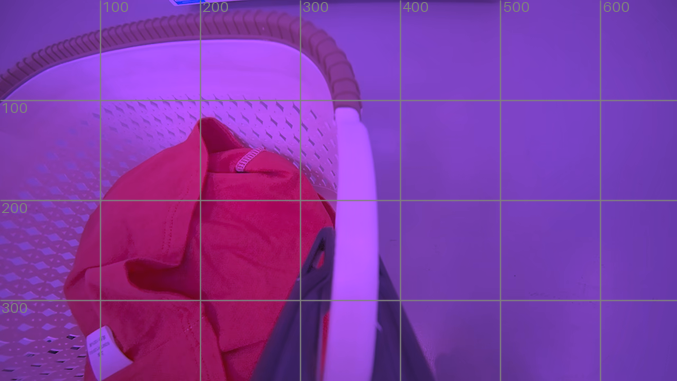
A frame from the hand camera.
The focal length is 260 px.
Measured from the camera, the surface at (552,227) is 28cm away.
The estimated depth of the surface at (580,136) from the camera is 33cm.
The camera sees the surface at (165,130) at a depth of 19cm.
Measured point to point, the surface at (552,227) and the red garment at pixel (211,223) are 33cm apart.
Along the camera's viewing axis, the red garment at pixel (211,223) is 15cm out.
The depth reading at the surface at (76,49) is 14cm.
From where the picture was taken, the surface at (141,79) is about 16cm away.
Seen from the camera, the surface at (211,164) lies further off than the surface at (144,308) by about 4cm.
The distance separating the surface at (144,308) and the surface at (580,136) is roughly 48cm.
